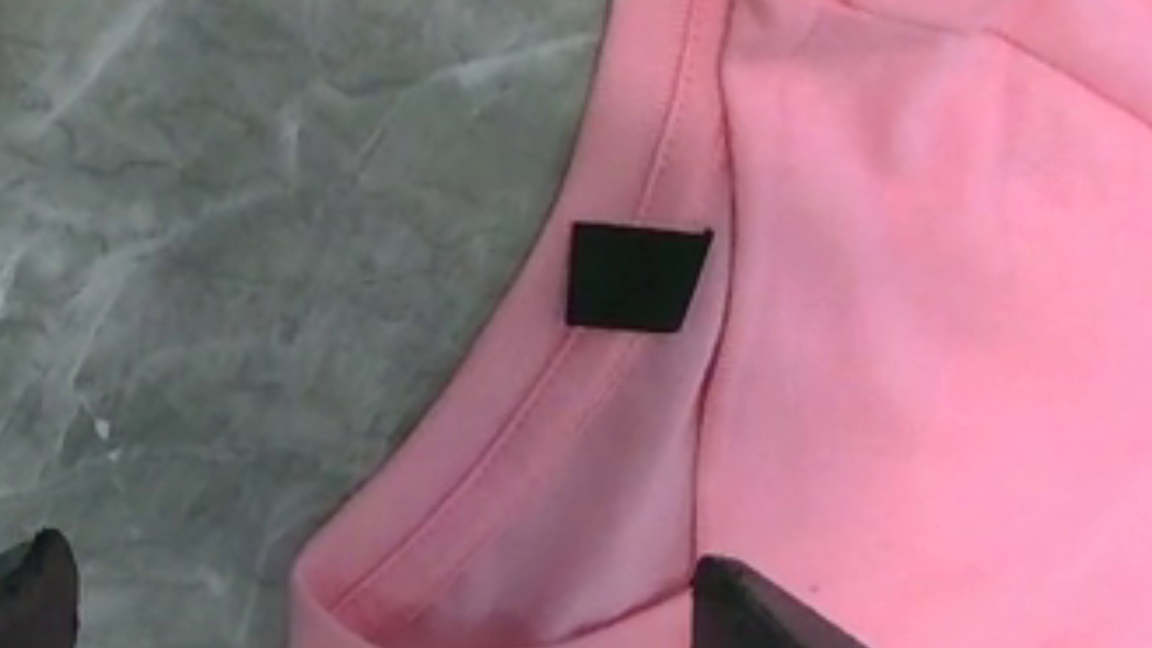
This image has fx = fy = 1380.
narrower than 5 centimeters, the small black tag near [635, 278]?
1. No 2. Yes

2

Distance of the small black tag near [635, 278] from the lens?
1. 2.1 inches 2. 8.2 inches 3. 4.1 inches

2

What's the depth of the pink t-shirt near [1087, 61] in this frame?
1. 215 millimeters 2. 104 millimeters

1

